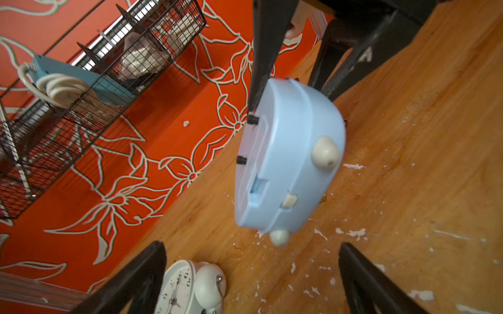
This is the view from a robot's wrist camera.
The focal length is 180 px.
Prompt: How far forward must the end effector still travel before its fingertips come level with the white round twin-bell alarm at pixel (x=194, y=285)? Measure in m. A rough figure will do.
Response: 0.07

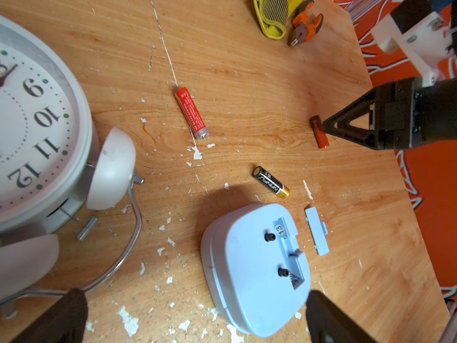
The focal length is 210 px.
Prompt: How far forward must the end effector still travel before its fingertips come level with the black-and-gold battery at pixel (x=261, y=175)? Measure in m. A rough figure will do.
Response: 0.15

